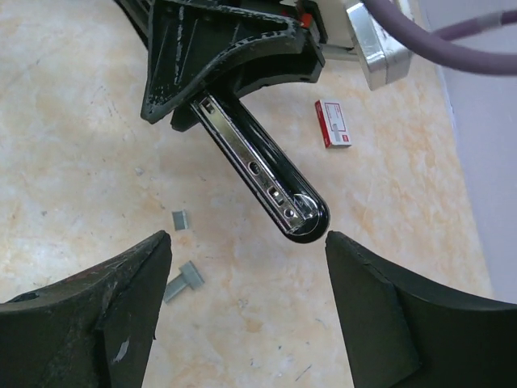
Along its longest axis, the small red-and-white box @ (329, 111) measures 6.9 centimetres.
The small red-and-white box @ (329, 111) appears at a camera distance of 43.5 centimetres.
